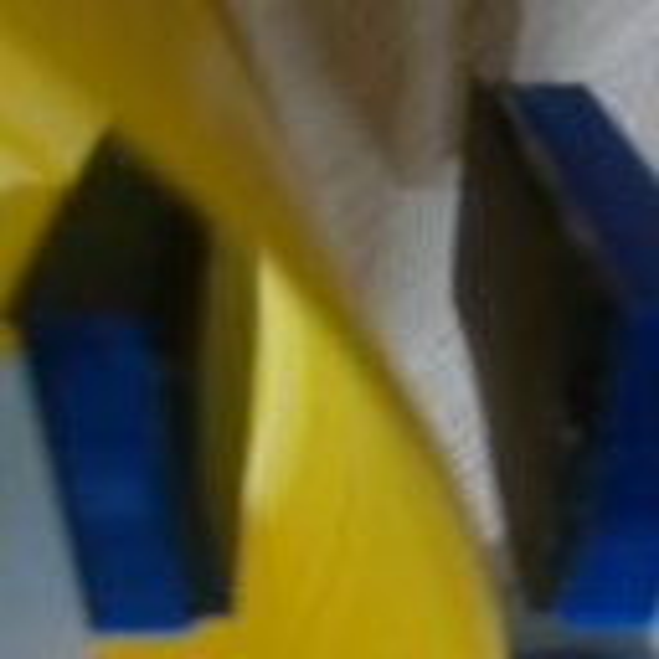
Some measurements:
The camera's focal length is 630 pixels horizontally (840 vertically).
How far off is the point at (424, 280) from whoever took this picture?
~86 millimetres
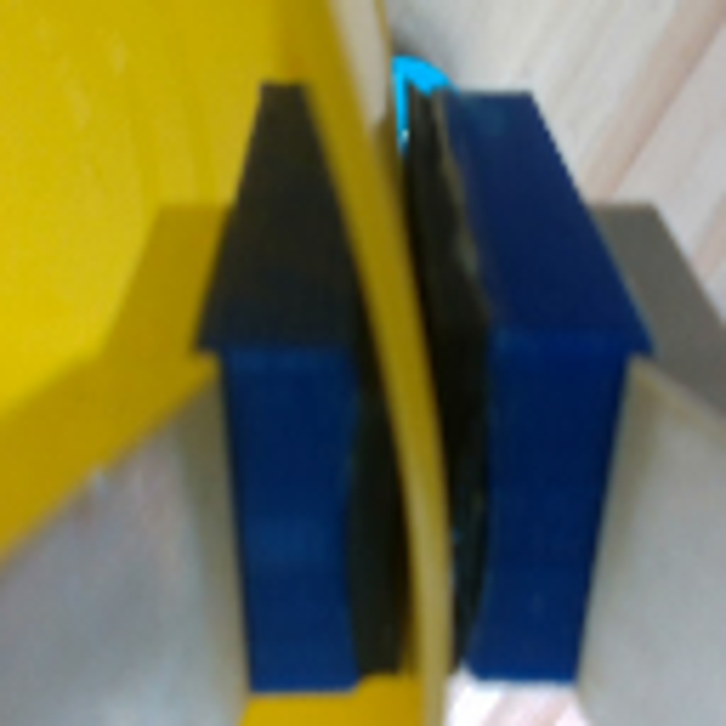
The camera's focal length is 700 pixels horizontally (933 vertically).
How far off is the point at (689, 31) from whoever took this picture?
~467 millimetres
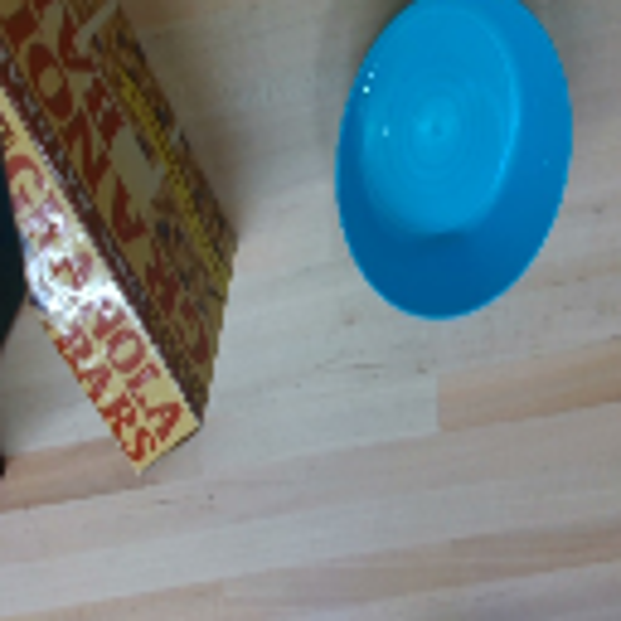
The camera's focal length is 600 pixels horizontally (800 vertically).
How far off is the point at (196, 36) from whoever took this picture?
~305 millimetres
